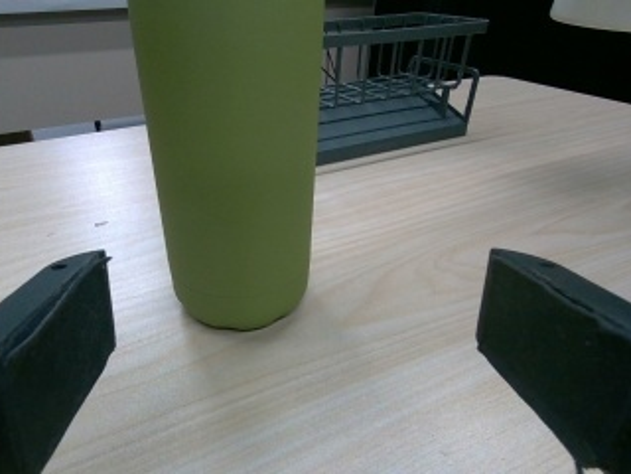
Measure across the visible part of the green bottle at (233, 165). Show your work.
True size ≈ 6.5 cm
Edges: (154, 165), (314, 165)
Size in pixels = 314 - 154 = 160 px
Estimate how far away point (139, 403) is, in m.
0.171
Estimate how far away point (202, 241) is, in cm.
17.8
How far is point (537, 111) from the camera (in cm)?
50.2
